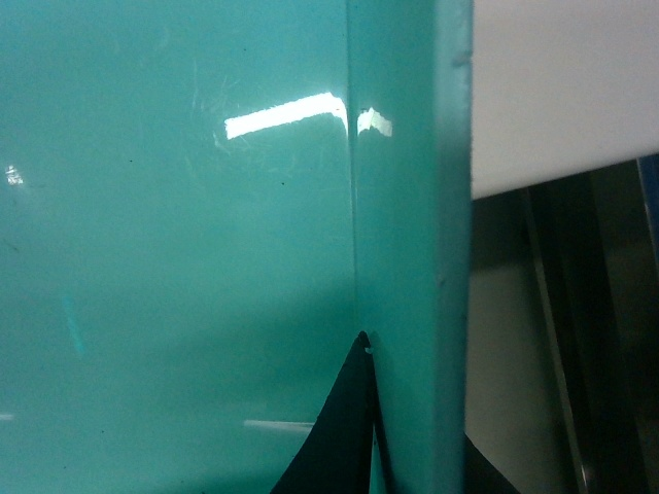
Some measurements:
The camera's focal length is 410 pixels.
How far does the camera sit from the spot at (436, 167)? around 62 mm
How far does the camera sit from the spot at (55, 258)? around 141 mm
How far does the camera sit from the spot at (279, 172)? around 134 mm
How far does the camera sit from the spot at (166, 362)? around 146 mm
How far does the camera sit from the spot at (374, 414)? around 84 mm
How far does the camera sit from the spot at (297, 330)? around 140 mm
